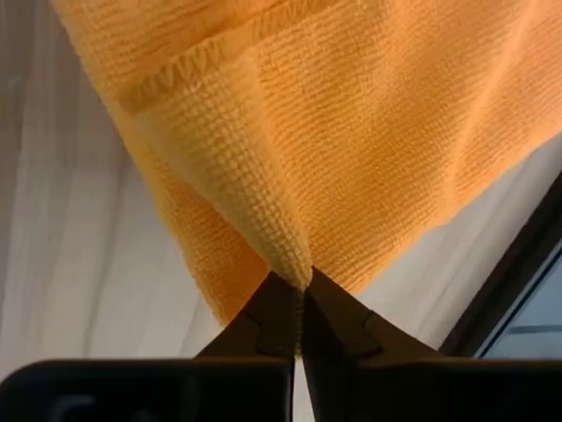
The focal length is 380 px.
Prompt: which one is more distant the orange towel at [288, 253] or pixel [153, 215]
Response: pixel [153, 215]

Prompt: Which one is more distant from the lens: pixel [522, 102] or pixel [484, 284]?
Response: pixel [484, 284]

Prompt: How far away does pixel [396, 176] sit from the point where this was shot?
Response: around 122 mm

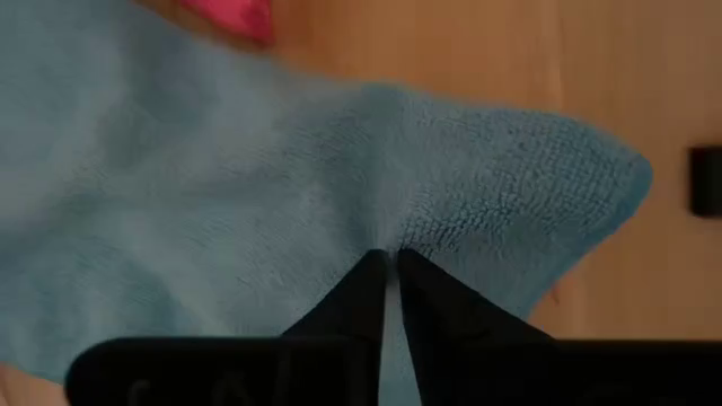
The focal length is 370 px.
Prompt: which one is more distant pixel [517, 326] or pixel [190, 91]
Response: pixel [190, 91]

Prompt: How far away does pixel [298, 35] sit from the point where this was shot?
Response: around 140 mm

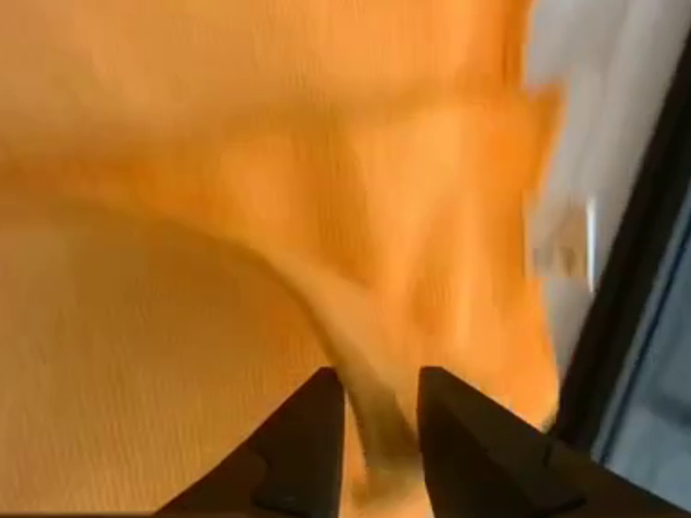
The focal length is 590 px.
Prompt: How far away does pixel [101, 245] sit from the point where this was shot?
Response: around 103 mm

